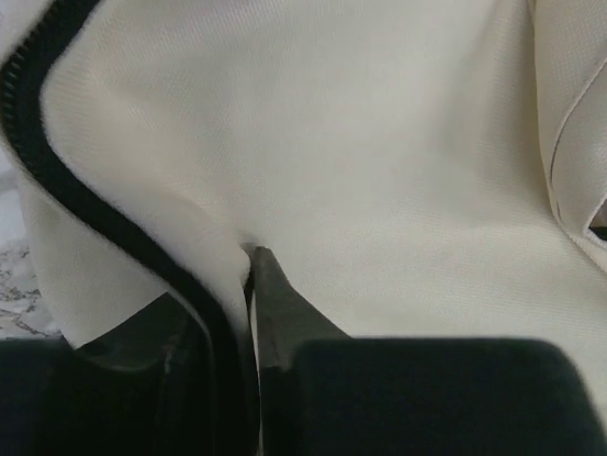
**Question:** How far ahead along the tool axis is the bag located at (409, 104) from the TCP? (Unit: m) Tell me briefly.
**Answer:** Still 0.056m.

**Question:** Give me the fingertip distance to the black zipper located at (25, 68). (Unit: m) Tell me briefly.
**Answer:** 0.087m, roughly.

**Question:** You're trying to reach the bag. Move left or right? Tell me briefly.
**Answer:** right

